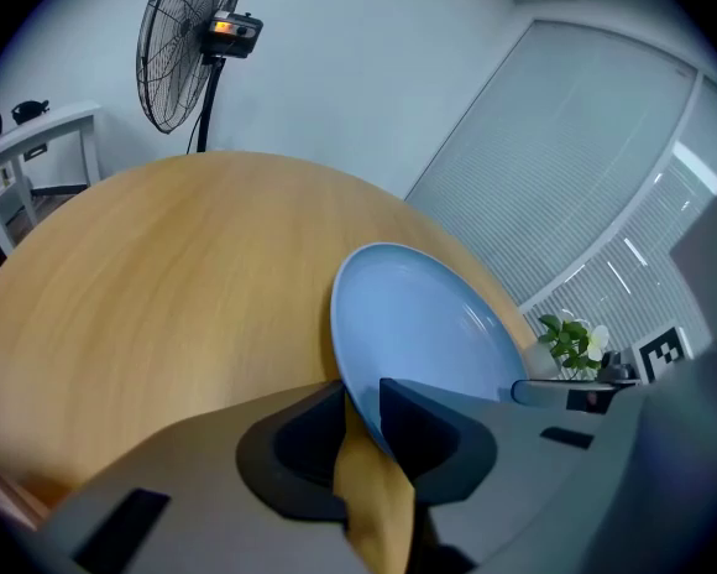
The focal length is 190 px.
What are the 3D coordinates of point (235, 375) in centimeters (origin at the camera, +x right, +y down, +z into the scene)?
(-7.2, 5.1, 9.1)

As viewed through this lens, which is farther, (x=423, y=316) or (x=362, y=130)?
(x=362, y=130)

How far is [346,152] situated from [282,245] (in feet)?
4.110

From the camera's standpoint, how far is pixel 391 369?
0.432 feet

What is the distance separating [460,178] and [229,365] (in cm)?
129.7

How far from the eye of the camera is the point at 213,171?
0.655 ft

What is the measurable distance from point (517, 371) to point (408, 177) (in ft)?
4.646

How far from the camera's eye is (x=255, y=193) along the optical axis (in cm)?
20.9

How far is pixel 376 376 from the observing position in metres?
0.123

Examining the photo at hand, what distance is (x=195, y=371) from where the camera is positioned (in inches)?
3.16

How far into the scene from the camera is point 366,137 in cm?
102.3

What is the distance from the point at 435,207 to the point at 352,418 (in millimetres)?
1272

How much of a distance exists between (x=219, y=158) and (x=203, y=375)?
1.065 ft

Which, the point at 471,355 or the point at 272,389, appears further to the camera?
the point at 471,355

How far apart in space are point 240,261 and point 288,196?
14.5 centimetres

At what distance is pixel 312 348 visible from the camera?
125 millimetres

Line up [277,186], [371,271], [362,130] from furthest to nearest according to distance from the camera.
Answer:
[362,130], [277,186], [371,271]

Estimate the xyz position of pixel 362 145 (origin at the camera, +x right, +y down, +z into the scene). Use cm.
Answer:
(2.5, -93.1, 106.0)

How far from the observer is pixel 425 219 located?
512 millimetres

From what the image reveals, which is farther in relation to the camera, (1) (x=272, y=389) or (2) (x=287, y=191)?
(2) (x=287, y=191)

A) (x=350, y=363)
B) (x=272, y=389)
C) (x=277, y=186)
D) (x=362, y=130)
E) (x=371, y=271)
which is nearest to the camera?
(x=272, y=389)

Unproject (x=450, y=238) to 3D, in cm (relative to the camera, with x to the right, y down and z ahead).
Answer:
(27.5, -14.8, 51.6)

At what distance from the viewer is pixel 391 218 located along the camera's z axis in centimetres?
36.6
